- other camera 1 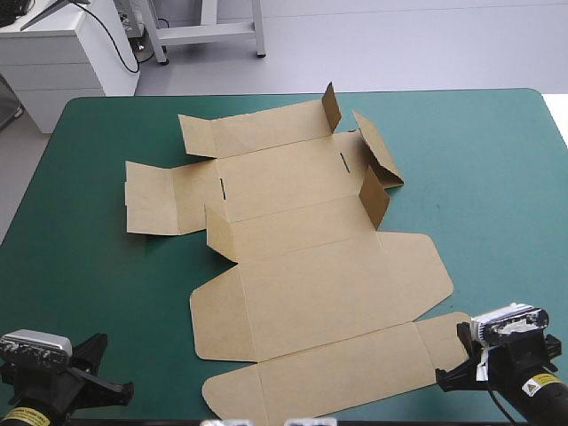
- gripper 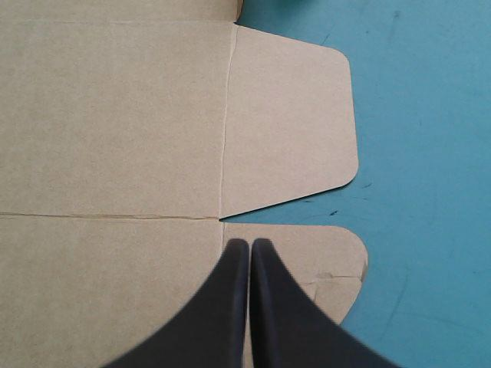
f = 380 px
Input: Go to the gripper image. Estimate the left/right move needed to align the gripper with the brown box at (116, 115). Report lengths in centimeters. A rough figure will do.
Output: The horizontal offset in the image from the tool tip to the brown box at (116, 115) is 10 centimetres to the left.
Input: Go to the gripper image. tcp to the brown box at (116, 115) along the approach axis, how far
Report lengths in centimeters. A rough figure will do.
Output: The fingertips would come level with the brown box at (116, 115) after a forward move of 19 centimetres.
